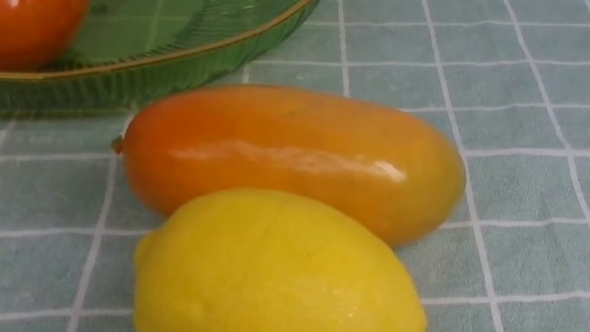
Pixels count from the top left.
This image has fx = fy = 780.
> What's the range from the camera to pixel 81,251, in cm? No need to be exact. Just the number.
30
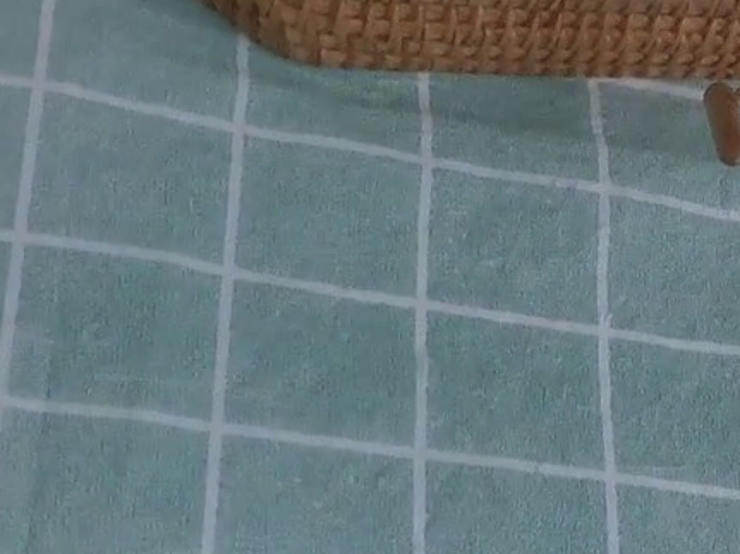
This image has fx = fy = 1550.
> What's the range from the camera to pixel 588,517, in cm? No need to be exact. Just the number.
36
